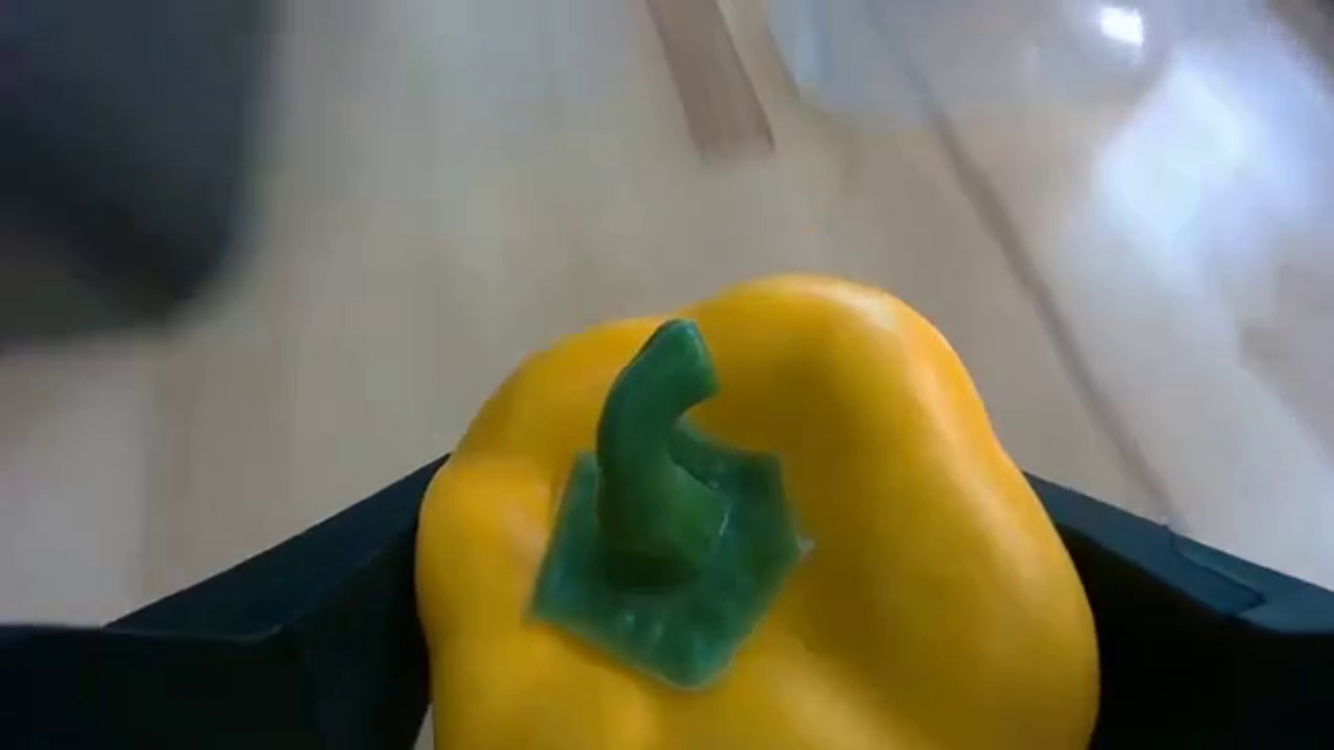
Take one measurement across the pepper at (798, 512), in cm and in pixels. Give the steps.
Real span ≈ 6.7 cm
Opposite edges: (422, 512), (1043, 512)
Apparent span = 1043 - 422 = 621 px
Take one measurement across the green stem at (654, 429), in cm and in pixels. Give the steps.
Real span ≈ 2.6 cm
Opposite edges: (648, 343), (667, 584)
Apparent span = √((667 - 648)² + (584 - 343)²) = 242 px
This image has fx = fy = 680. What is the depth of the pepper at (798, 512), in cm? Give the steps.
Distance from the camera = focal length × real span / apparent span = 680 × 6.7 / 621 = 7.3 cm
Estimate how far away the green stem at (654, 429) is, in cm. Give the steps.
Distance from the camera = focal length × real span / apparent span = 680 × 2.6 / 242 = 7.3 cm
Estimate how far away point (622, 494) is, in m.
0.07
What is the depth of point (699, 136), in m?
0.20
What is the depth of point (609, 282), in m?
0.18
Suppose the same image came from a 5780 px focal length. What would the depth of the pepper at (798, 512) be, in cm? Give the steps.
Distance from the camera = focal length × real span / apparent span = 5780 × 6.7 / 621 = 62.4 cm
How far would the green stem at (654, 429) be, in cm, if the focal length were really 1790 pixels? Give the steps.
Distance from the camera = focal length × real span / apparent span = 1790 × 2.6 / 242 = 19.2 cm
